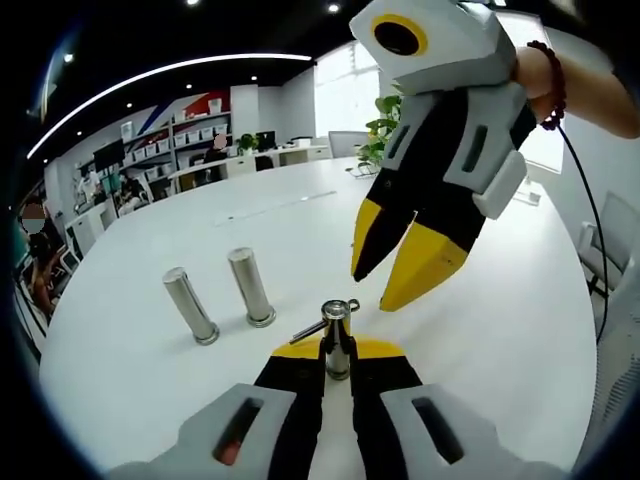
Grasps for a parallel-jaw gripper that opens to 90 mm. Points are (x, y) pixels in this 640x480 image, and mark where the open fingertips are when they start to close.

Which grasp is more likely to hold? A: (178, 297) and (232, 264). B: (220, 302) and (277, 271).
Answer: B

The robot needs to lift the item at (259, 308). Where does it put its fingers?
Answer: [[219, 308], [277, 267]]

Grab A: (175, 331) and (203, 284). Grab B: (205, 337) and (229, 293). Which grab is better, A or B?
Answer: A

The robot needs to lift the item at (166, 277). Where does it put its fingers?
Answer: [[168, 319], [210, 294]]

